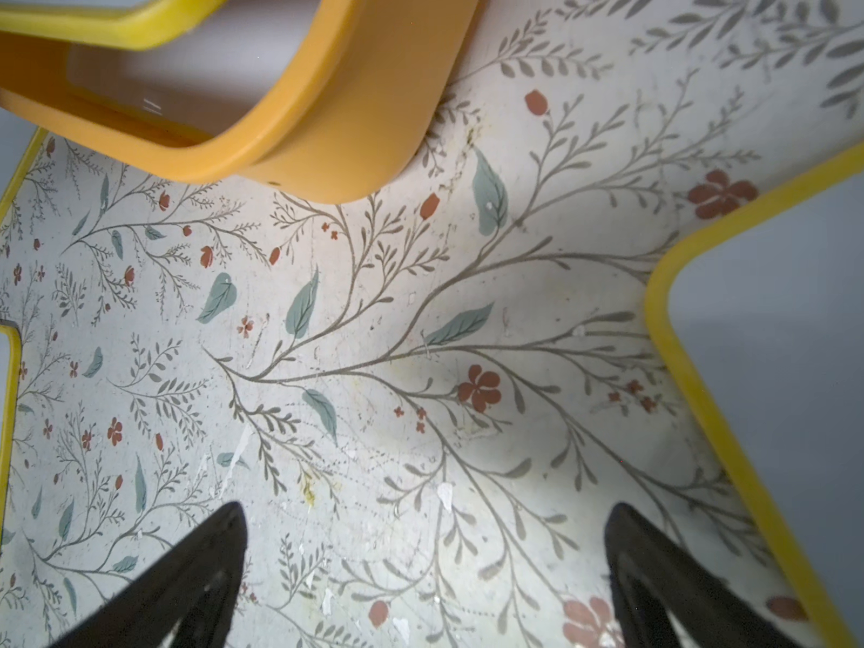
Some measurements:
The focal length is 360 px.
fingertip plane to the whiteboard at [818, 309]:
1.0 in
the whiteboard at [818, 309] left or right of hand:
right
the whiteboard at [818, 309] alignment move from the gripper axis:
4.0 in to the right, 1.9 in up
